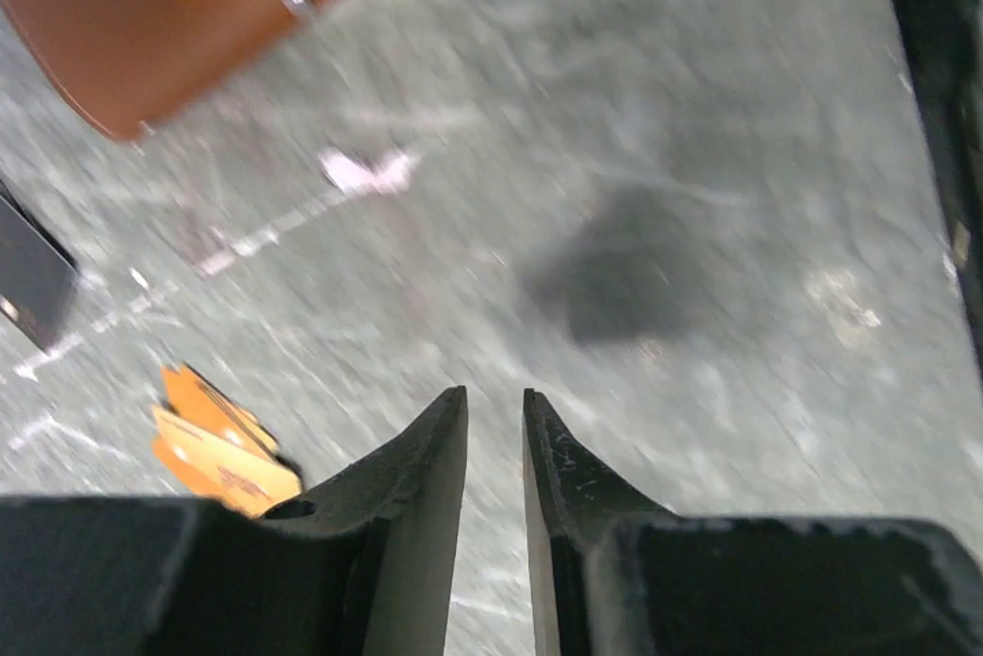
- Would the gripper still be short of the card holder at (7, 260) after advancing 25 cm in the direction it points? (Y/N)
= N
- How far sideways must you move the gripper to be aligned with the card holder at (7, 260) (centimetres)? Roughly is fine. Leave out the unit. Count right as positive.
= -22
